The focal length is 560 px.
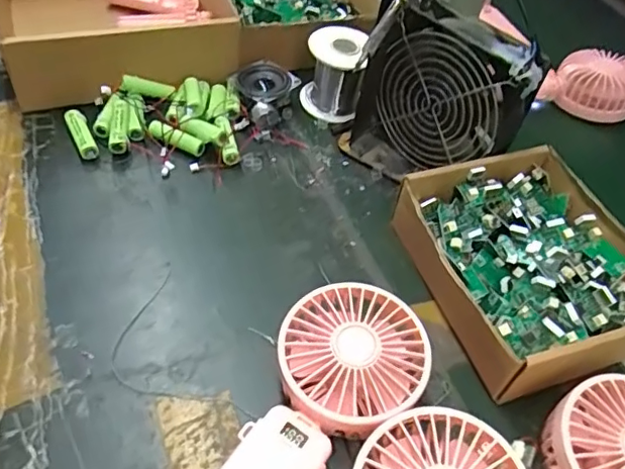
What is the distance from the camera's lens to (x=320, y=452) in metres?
0.302

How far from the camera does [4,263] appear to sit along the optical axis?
38.8cm

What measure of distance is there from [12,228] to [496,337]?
1.117ft

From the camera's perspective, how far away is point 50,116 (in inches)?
18.90

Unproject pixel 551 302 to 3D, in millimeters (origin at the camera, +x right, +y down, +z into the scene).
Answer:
(155, 44, 364)

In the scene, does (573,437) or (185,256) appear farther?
(185,256)

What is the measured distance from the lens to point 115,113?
0.471m

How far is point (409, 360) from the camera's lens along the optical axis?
1.074ft

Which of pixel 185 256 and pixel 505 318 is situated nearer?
pixel 505 318

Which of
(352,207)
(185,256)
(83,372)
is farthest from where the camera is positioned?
(352,207)

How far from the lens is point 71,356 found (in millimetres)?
350

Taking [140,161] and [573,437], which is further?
[140,161]

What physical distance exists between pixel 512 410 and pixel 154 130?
35.1 centimetres

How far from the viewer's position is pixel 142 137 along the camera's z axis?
18.84 inches

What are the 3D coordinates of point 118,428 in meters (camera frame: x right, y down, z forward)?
(-0.112, 0.111, 0.325)

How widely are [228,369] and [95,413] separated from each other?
82mm

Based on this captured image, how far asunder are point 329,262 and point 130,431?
0.580 ft

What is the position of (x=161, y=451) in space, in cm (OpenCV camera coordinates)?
(-8.6, 12.3, 32.1)

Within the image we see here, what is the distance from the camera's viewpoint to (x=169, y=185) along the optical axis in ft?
1.490

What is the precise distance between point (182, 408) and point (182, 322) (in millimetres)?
60

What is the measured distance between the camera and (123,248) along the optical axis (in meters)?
0.405

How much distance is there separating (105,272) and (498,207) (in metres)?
0.288

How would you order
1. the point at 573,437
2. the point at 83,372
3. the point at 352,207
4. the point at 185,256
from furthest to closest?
the point at 352,207, the point at 185,256, the point at 83,372, the point at 573,437
